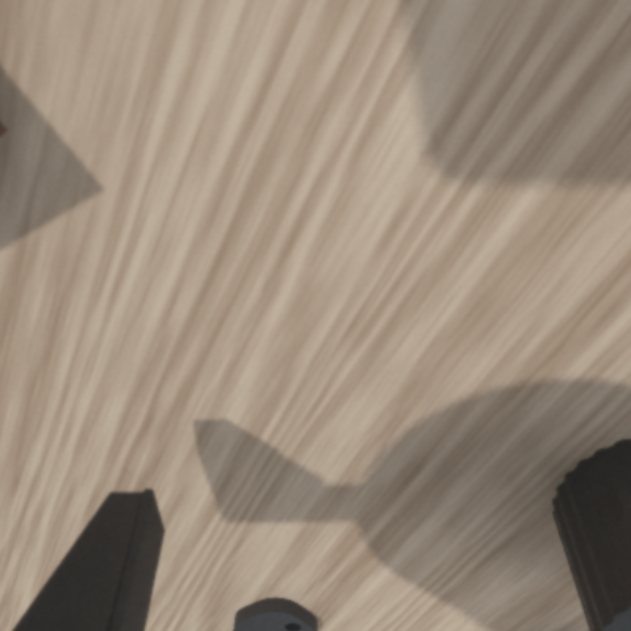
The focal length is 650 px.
From the look of it, the cap at x=608, y=553 is 11.4 centimetres from the camera.
The camera sees the spot at x=246, y=153 at a depth of 9.0 centimetres.
Relative to the camera, the spot at x=567, y=527 is deeper than the spot at x=622, y=57 by 4.7 centimetres.
The photo places the spot at x=469, y=255 at a depth of 10.0 centimetres.
The spot at x=405, y=603 has a depth from the camera of 16.0 centimetres.
